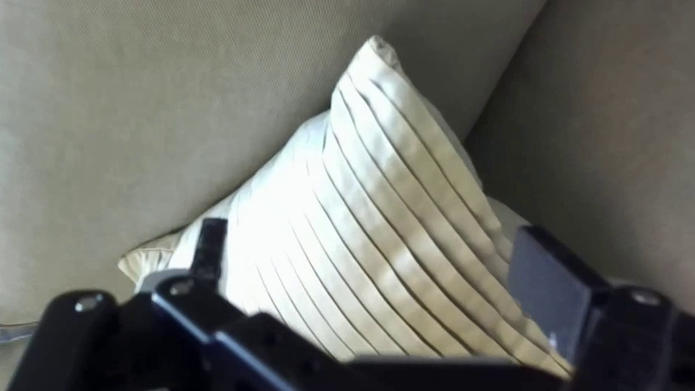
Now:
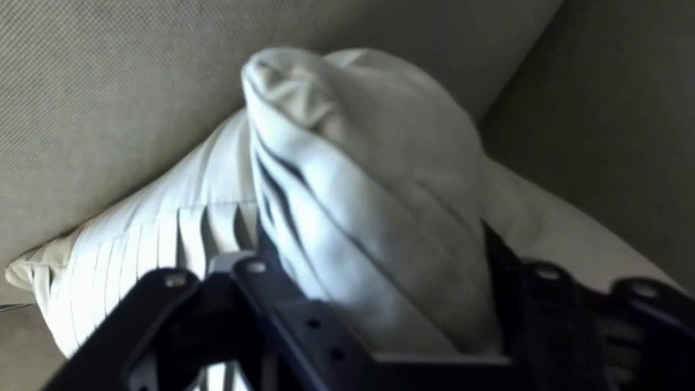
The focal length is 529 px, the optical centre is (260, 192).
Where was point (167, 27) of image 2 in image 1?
[253, 125]
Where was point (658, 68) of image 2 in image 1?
[536, 152]
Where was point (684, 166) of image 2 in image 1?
[557, 213]
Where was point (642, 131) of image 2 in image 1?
[531, 191]
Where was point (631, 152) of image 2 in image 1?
[527, 205]
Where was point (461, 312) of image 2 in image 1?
moved
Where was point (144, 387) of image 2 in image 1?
on the gripper
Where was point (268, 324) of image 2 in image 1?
on the gripper
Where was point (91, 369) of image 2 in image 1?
on the gripper
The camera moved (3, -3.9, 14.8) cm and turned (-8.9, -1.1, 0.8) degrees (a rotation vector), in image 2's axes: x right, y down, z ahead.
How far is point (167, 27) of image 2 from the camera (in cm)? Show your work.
Same point in image 1: (253, 125)
Lens distortion: small
Corrected for the turn = (253, 125) rotated by (8.9, 1.1, -0.8) degrees = (262, 39)
Shift in x = 262 - 167 = 95 px
Pixels from centre = 262 - 260 = 2 px
Depth = (focal length * move right - pixels from centre * move ahead) / shift = (529 * 3 - 2 * 14.8) / 95 = (1587 - 29.6) / 95 = 1557.4 / 95 = 16.4 cm
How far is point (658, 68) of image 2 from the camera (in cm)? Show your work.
Same point in image 1: (536, 152)
Lens distortion: small
Corrected for the turn = (536, 152) rotated by (8.9, 1.1, -0.8) degrees = (555, 63)
Shift in x = 555 - 658 = -103 px
Pixels from centre = 555 - 260 = 295 px
Depth = (focal length * move right - pixels from centre * move ahead) / shift = (529 * 3 - 295 * 14.8) / (-103) = (1587 - 4366) / (-103) = -2779 / (-103) = 27.0 cm
